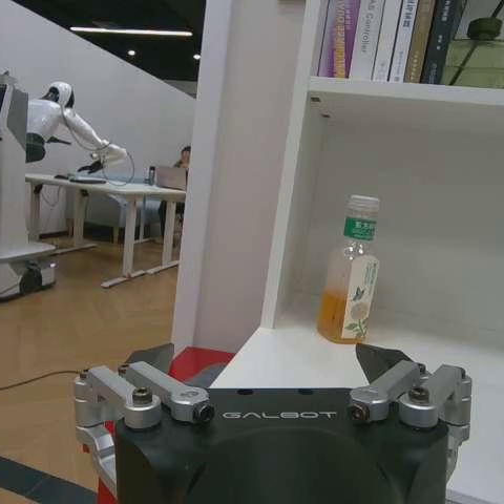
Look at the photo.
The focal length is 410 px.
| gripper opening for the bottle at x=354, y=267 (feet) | 0.2 |
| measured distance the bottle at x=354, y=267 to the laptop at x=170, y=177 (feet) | 13.4 |
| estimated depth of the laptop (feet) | 14.5 |
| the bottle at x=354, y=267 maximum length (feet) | 0.7 |
